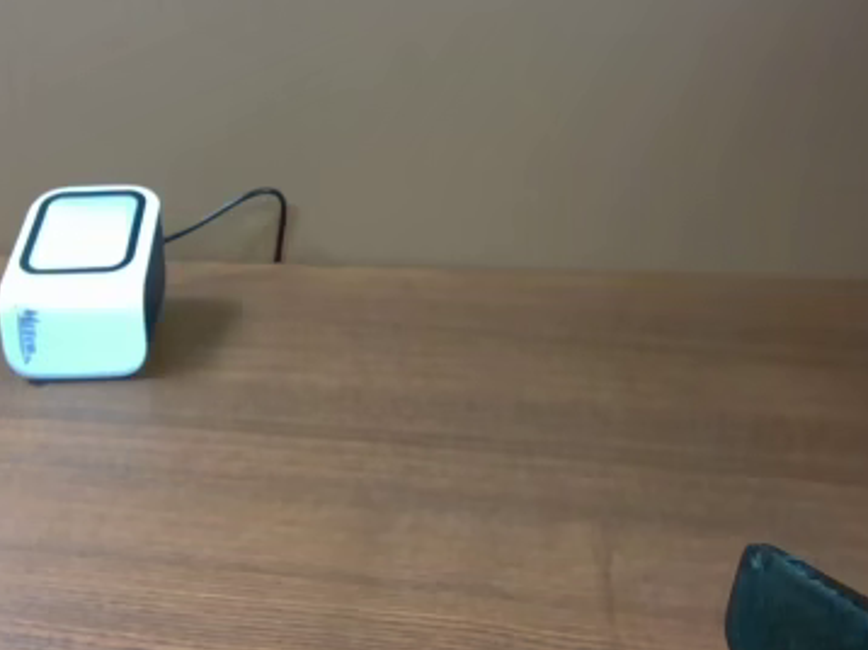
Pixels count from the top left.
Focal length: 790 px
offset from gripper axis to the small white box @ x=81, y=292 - left: 16 cm, then down: 12 cm
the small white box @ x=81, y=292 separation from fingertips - 41 cm
